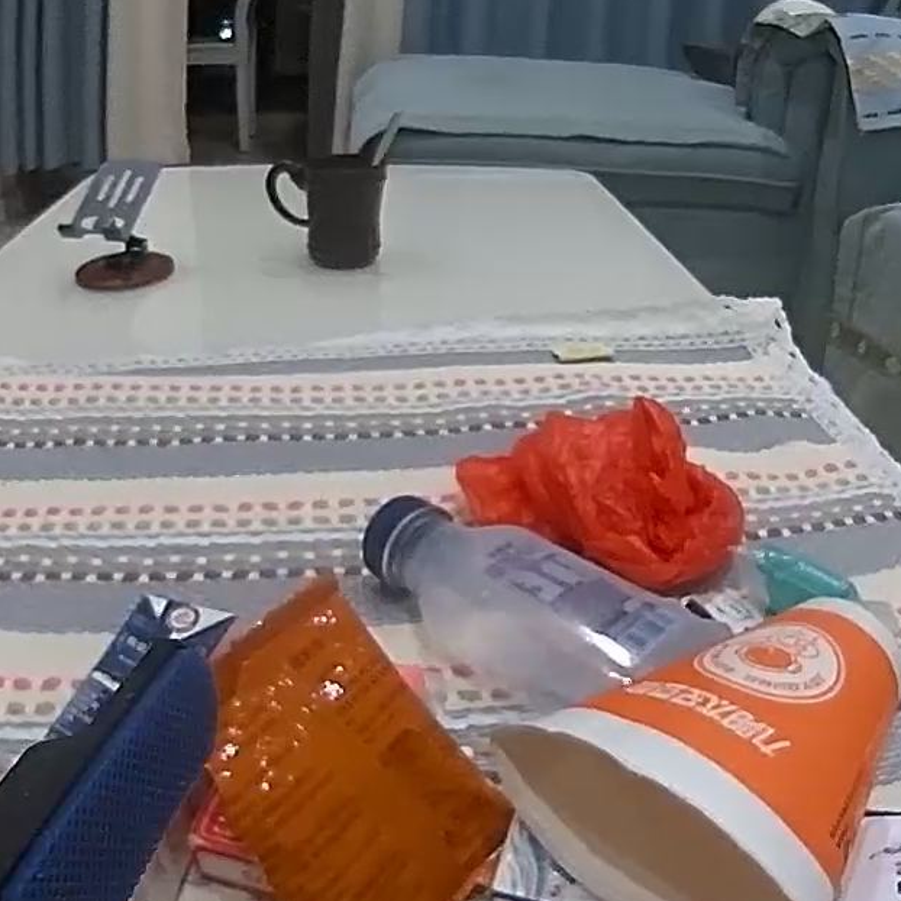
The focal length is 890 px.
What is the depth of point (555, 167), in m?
1.340
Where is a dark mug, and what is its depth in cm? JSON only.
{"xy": [338, 186], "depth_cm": 74.4}
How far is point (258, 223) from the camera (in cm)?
88.7
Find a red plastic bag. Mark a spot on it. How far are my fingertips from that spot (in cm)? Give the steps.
Where the fingertips would meet: pixel (572, 629), depth ~ 13.1 cm
Red plastic bag: pixel (612, 487), depth ~ 38.8 cm
Forward = object depth - fingertip depth = 38.8 - 13.1 = 25.7 cm
Right of the fingertips ~ 1.7 cm
Down from the fingertips ~ 0.5 cm
Distance = sqrt(forward**2 + right**2 + down**2) = sqrt(25.7**2 + 1.7**2 + 0.5**2) = 25.8 cm
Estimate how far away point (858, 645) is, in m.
0.257
